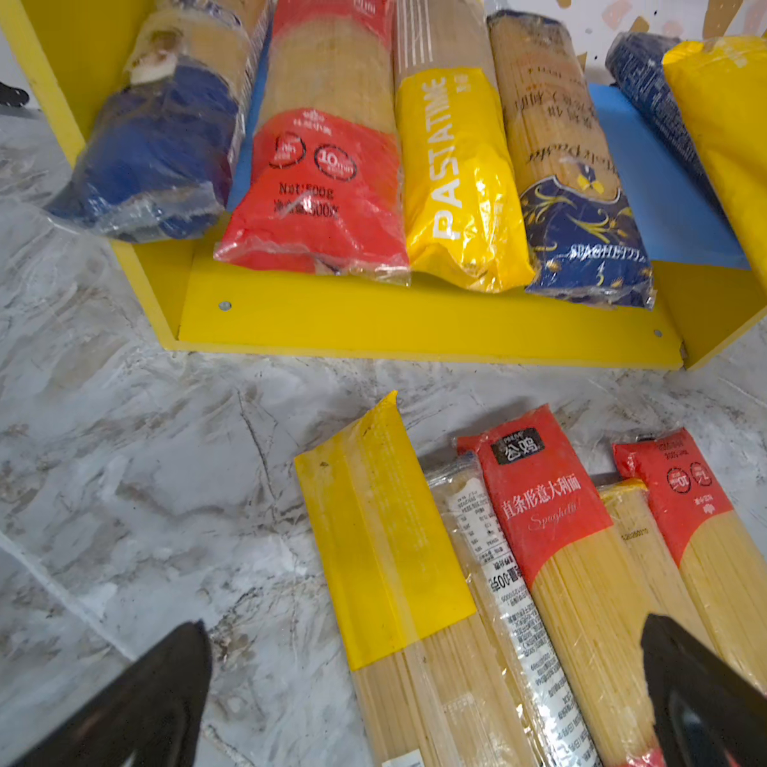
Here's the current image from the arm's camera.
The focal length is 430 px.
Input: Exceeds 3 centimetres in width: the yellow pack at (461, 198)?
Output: Yes
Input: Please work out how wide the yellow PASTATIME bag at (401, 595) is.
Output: Approximately 8.2 centimetres
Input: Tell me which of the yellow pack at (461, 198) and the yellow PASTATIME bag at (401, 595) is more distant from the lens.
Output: The yellow PASTATIME bag
